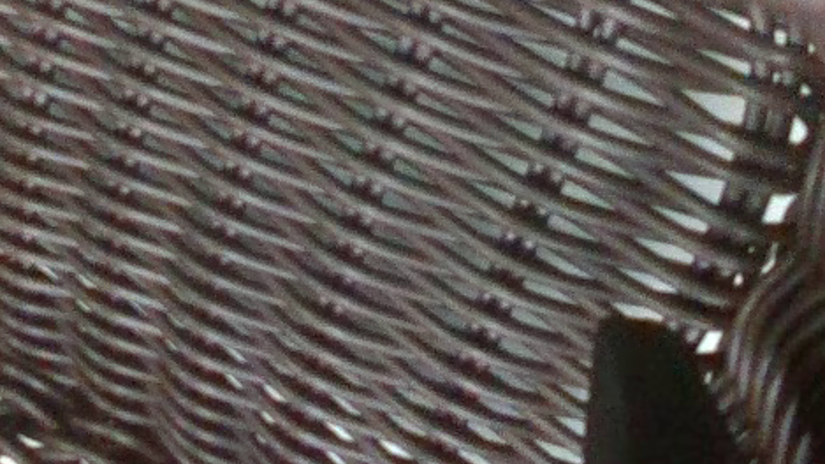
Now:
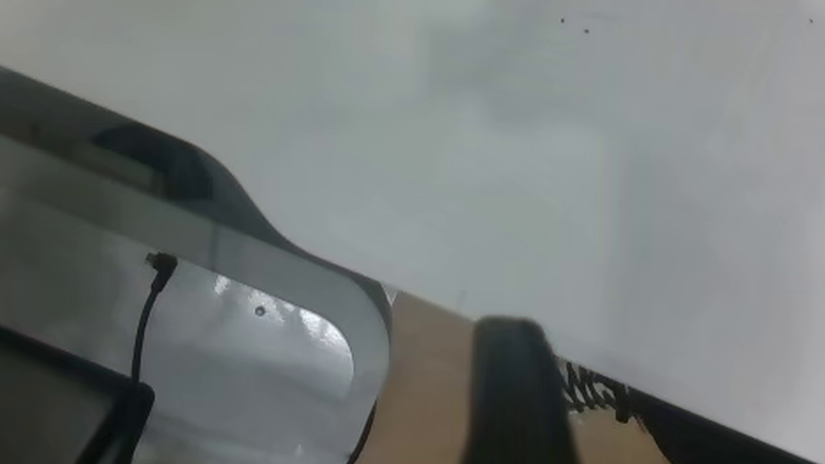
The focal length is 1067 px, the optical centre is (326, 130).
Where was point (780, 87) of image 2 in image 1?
out of view
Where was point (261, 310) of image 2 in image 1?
out of view
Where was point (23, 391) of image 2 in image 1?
out of view
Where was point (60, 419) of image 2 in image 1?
out of view
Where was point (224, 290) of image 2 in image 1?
out of view
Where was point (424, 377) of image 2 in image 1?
out of view
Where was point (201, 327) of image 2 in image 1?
out of view
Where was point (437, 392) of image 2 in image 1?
out of view
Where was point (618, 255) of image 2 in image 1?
out of view
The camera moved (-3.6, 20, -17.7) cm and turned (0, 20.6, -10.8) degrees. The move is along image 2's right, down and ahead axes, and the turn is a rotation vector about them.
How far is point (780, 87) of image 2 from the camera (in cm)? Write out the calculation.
In image 1: out of view, so can't triangulate
Estimated depth ~ 39.5 cm
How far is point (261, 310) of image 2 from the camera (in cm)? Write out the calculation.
In image 1: out of view, so can't triangulate
Estimated depth ~ 77.5 cm
